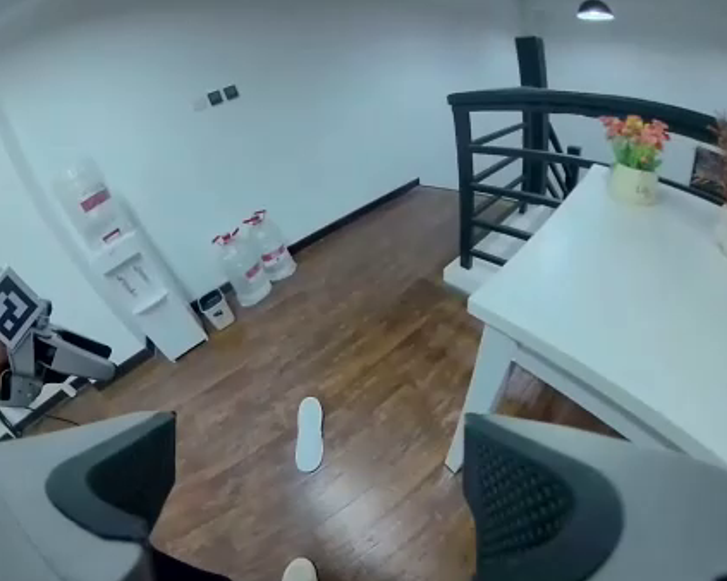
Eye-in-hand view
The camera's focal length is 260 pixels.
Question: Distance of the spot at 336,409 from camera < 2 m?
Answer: yes

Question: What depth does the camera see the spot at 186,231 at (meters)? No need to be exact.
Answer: 1.63 m

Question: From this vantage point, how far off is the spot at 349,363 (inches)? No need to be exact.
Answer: 50 in

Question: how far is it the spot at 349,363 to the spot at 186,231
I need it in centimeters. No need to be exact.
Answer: 153 cm

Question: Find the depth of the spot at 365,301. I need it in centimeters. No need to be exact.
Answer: 164 cm

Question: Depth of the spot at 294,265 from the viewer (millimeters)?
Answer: 2115 mm

